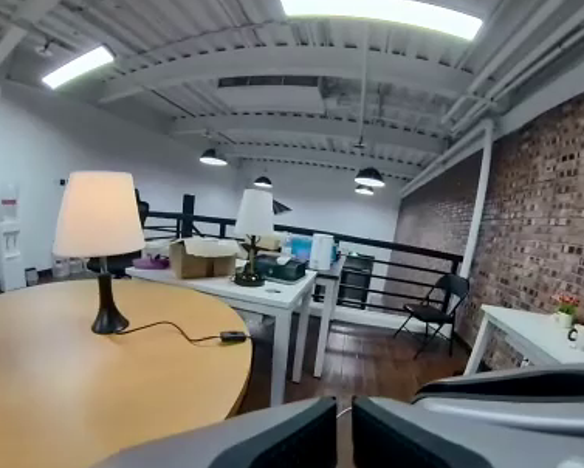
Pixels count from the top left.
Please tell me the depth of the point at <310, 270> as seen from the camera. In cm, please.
140.0 centimeters.
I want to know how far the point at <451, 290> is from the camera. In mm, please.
1856 millimeters.
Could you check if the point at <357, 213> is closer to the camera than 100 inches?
No.
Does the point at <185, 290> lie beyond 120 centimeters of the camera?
No.
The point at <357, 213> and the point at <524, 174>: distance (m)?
3.806 meters.
